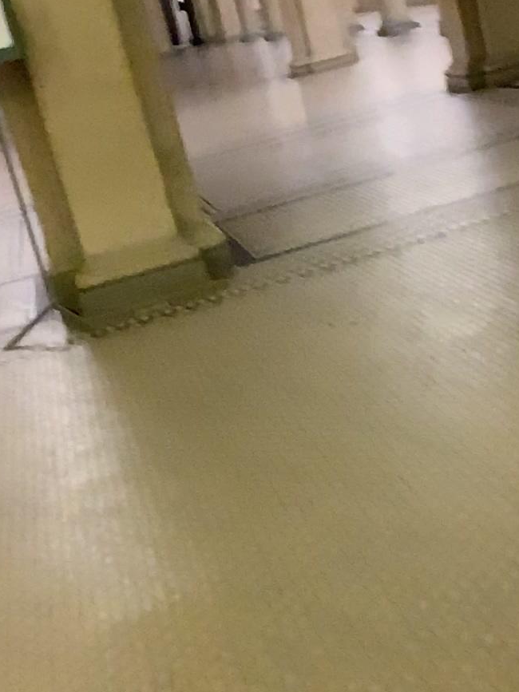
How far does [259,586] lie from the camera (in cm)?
330

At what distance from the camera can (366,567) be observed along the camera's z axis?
10.6 ft

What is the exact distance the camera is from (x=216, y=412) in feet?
15.5

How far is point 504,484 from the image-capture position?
3.51 metres

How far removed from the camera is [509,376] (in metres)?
4.31

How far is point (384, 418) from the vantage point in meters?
4.23

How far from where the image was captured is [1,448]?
496 centimetres

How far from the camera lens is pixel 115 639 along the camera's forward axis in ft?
10.5
